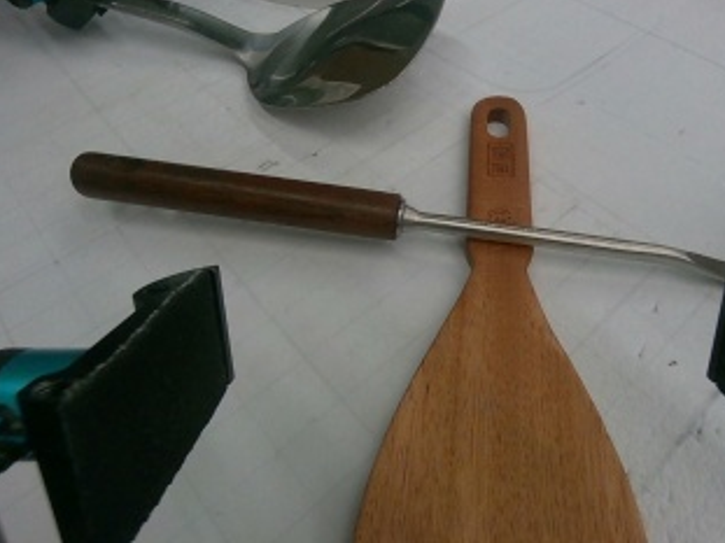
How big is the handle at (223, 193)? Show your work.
Physical size: about 12.5 cm
Opposite edges: (70, 173), (396, 217)
Size in the image = sqrt((396 - 70)^2 + (217 - 173)^2) = 329 px
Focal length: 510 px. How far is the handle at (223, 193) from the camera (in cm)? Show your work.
Depth = focal length * physical size / size in the image = 510 * 12.5 / 329 = 19.4 cm
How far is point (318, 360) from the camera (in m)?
0.167
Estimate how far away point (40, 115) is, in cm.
24.3
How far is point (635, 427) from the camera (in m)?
0.152
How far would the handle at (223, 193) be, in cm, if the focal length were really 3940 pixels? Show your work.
Depth = focal length * physical size / size in the image = 3940 * 12.5 / 329 = 149.7 cm
